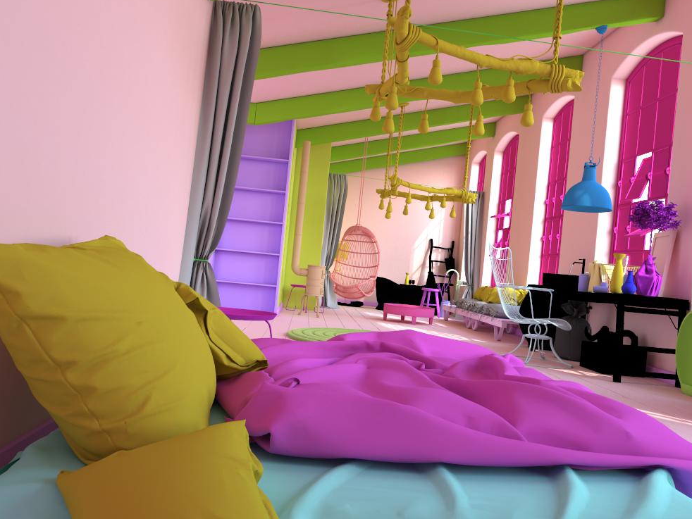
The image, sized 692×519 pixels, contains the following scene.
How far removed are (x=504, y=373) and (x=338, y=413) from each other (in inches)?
31.3

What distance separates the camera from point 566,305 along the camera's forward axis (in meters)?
7.26

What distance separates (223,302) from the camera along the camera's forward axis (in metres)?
9.47

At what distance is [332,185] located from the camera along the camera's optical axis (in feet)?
42.4

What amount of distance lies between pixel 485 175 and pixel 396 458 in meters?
12.1

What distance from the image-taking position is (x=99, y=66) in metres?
2.54

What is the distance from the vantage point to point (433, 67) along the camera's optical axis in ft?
14.4

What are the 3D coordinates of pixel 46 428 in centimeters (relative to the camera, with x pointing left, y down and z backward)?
(111, 63, -231)

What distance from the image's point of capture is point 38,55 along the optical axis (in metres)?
2.00

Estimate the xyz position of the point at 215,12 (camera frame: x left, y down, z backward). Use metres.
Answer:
(1.01, -1.91, -4.87)

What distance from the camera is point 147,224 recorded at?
351 cm

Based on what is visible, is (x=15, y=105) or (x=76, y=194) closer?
(x=15, y=105)

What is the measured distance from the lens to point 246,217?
9.51 metres

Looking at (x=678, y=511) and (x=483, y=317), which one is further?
(x=483, y=317)

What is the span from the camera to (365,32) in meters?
6.53

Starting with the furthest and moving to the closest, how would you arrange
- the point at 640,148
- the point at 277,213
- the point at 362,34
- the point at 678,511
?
the point at 277,213 → the point at 640,148 → the point at 362,34 → the point at 678,511

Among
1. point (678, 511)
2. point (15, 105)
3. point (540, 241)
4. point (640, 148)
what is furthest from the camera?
point (540, 241)

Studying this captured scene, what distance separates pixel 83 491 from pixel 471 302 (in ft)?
32.3

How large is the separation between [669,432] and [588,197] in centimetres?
485

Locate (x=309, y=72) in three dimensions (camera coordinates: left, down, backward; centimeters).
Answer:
(44, -226, -759)

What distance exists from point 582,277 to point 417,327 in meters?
3.46

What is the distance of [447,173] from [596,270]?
8.53 m

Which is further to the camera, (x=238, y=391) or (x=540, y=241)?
(x=540, y=241)
